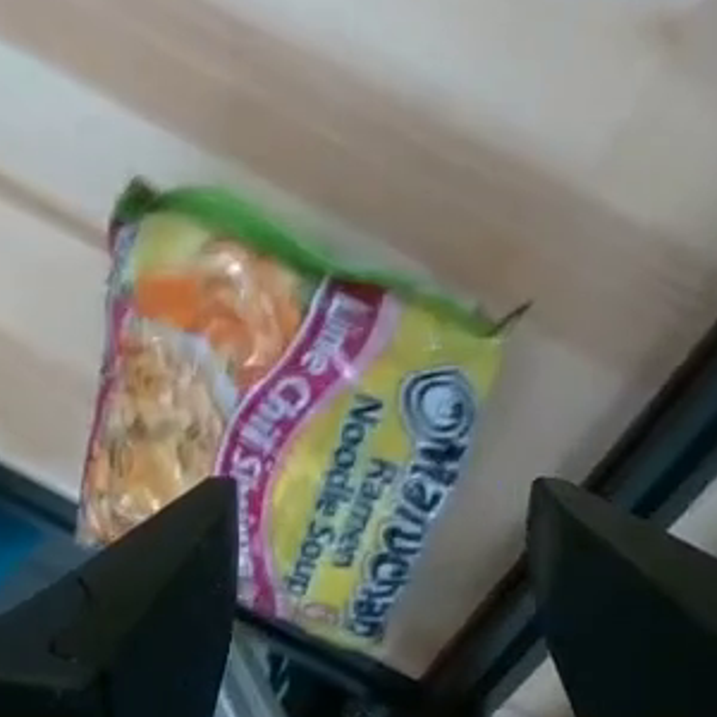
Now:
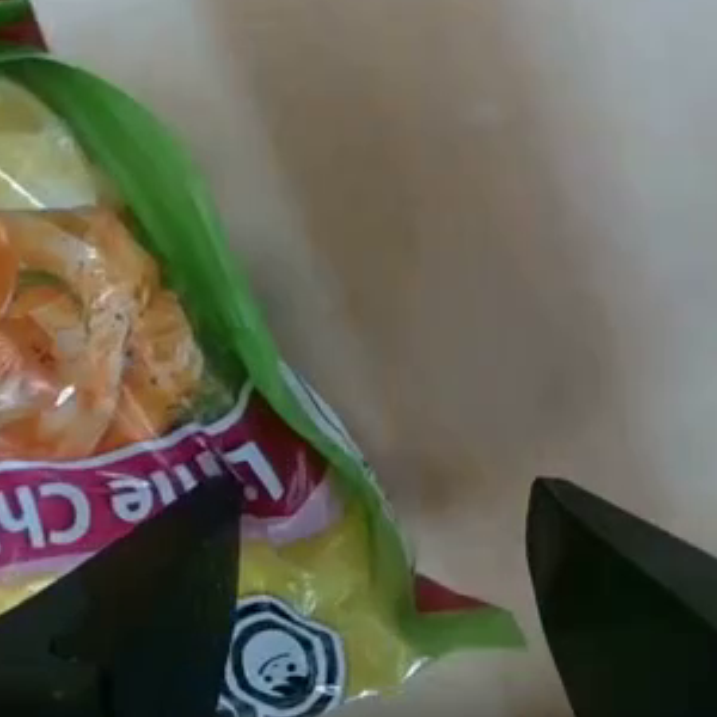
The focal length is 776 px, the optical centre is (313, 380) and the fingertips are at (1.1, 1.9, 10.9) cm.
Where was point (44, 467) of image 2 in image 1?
[270, 376]
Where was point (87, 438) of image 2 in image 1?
[276, 349]
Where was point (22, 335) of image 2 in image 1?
[221, 312]
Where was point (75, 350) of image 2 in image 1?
[244, 308]
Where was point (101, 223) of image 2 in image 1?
[221, 245]
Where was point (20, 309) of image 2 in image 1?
[212, 299]
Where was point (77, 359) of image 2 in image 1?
[248, 312]
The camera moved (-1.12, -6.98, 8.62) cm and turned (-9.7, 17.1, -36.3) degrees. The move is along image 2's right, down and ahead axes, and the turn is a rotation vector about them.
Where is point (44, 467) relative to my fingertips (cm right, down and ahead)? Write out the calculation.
In image 1: (270, 376)
Lens distortion: small
With the camera's turn undone = (270, 376) rotated by (9.7, -17.1, 36.3) degrees = (94, 145)
Disparity in y = 145 - 467 = -322 px
Pixels from centre = 145 - 380 = -235 px
Depth = (focal length * move down - pixels from centre * move ahead) / disparity = (776 * (-6.98) - (-235) * 8.62) / (-322) = (-5416.48 - (-2025.7)) / (-322) = -3390.78 / (-322) = 10.5 cm
Right of the camera = (x - centre x) * depth / focal length = (44 - 313) * 10.5 / 776 = -3.6 cm
Down from the camera = (y - centre y) * depth / focal length = (467 - 380) * 10.5 / 776 = 1.2 cm
From the fingertips = (right, down, depth) - fingertips = (-3.6, 1.2, 10.5) - (1.1, 1.9, 10.9) = (-4.7, -0.7, -0.4) cm
Between the fingers? maybe
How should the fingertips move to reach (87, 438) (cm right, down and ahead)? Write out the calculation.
In image 1: (276, 349)
Lens distortion: small
With the camera's turn undone = (276, 349) rotated by (9.7, -17.1, 36.3) degrees = (117, 125)
Disparity in y = 125 - 438 = -313 px
Pixels from centre = 125 - 380 = -255 px
Depth = (focal length * move down - pixels from centre * move ahead) / disparity = (776 * (-6.98) - (-255) * 8.62) / (-313) = (-5416.48 - (-2198.1)) / (-313) = -3218.38 / (-313) = 10.3 cm
Right of the camera = (x - centre x) * depth / focal length = (87 - 313) * 10.3 / 776 = -3.0 cm
Down from the camera = (y - centre y) * depth / focal length = (438 - 380) * 10.3 / 776 = 0.8 cm
From the fingertips = (right, down, depth) - fingertips = (-3.0, 0.8, 10.3) - (1.1, 1.9, 10.9) = (-4.1, -1.1, -0.6) cm
Between the fingers? maybe
